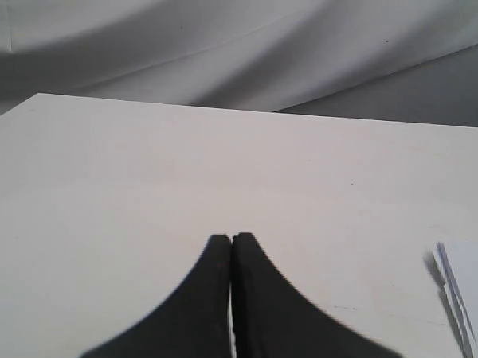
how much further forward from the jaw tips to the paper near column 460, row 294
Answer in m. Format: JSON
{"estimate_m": 0.175}
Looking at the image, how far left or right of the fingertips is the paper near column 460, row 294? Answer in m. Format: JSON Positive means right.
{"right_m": 0.194}
